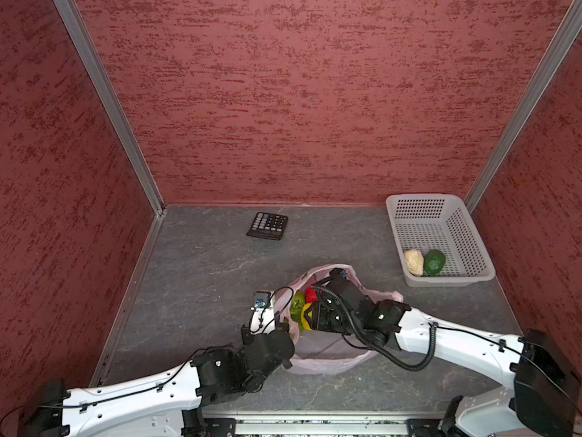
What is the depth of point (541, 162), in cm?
91.3
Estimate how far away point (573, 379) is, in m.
0.46
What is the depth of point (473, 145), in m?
1.07
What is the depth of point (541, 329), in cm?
89.2
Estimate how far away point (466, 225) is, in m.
1.07
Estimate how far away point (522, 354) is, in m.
0.45
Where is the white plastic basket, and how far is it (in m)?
(442, 222), 1.181 m
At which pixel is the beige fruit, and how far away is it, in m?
(414, 260), 1.012 m
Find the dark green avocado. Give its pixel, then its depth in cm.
(434, 261), 100.1 cm
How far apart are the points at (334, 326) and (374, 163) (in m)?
0.64
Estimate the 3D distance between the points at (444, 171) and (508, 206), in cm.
23.6
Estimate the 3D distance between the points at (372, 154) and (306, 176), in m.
0.24
